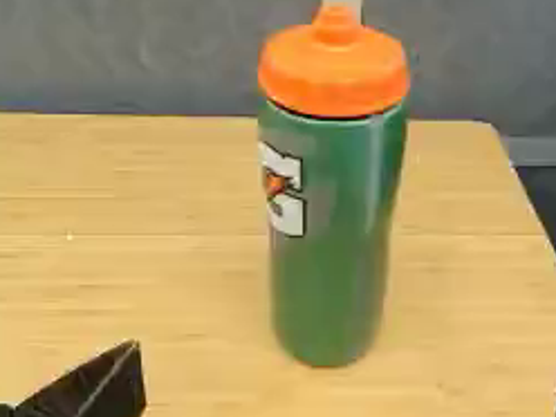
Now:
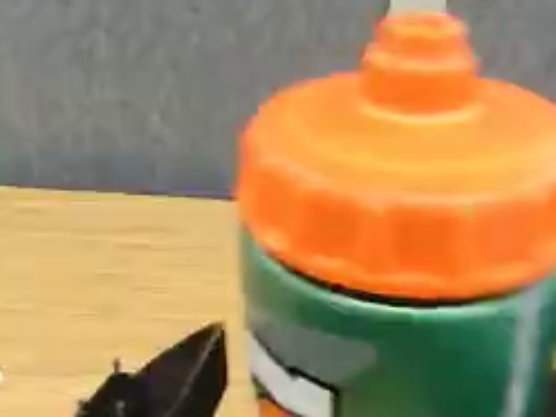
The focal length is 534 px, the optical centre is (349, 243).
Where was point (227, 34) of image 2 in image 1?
out of view
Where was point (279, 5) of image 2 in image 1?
out of view
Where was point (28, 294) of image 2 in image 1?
[71, 188]
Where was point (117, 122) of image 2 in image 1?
[114, 57]
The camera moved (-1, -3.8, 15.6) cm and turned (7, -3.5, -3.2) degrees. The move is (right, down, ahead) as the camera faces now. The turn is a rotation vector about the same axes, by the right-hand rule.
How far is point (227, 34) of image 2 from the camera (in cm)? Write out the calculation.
In image 1: out of view, so can't triangulate
Depth ≈ 41.6 cm
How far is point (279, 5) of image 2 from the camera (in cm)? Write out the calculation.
In image 1: out of view, so can't triangulate
Depth ≈ 40.3 cm
